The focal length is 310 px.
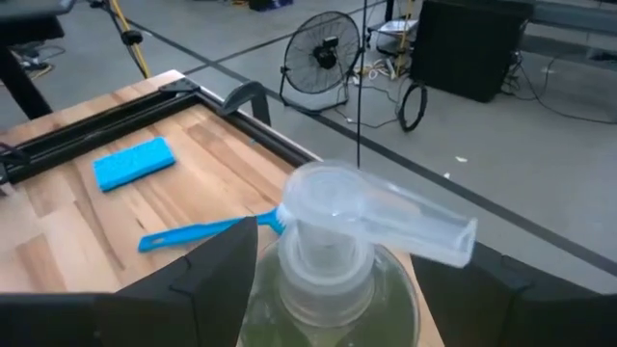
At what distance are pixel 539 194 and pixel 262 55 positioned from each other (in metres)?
2.386

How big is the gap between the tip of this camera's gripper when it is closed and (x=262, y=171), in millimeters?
346

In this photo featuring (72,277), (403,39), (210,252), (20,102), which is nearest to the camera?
(210,252)

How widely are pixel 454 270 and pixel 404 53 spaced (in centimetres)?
266.4

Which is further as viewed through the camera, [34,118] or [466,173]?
[466,173]

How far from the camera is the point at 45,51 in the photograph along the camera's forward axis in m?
3.207

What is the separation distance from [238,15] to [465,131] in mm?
3104

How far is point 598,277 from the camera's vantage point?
3.878 ft

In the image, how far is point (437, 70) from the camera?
2190 millimetres

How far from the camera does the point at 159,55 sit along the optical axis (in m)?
3.016

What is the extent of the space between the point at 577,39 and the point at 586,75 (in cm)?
28.8

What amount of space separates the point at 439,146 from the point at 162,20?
3684 mm

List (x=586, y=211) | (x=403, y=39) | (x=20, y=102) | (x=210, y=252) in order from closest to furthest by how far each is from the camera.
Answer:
(x=210, y=252) → (x=20, y=102) → (x=586, y=211) → (x=403, y=39)

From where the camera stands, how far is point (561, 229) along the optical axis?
1.344 metres

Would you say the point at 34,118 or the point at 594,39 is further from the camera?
the point at 594,39

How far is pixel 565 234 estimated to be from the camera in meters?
1.327

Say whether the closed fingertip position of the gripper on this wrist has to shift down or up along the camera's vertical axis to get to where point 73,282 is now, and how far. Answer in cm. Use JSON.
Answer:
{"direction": "down", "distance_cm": 9.6}

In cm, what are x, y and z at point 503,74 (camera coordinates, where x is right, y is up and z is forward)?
(125.6, 64.0, 196.9)

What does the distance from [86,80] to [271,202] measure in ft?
9.983

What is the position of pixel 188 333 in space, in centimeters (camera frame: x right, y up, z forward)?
(-2.1, -2.8, 5.5)

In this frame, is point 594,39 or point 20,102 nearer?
point 20,102

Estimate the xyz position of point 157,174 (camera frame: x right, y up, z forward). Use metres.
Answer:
(-0.214, 0.001, 0.451)

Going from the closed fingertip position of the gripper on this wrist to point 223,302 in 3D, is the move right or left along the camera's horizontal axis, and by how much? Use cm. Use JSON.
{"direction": "left", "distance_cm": 3.0}

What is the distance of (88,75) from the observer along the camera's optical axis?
2730mm

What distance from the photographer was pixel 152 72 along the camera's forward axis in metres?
2.721

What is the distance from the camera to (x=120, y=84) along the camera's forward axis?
2566 millimetres

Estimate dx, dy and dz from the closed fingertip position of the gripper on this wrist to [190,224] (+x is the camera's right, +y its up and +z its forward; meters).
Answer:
(-0.152, -0.041, 0.272)
